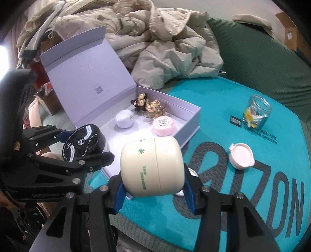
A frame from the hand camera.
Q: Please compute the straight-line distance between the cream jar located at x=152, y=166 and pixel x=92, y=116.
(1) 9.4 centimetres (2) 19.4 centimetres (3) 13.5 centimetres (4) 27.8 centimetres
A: (4) 27.8 centimetres
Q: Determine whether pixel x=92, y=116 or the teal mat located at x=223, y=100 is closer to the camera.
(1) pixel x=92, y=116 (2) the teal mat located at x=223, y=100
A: (1) pixel x=92, y=116
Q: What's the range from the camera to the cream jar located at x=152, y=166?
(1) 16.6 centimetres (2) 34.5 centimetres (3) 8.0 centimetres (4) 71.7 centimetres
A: (3) 8.0 centimetres
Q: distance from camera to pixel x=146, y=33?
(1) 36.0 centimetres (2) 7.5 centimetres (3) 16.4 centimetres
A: (1) 36.0 centimetres
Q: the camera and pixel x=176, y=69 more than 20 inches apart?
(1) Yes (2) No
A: (2) No
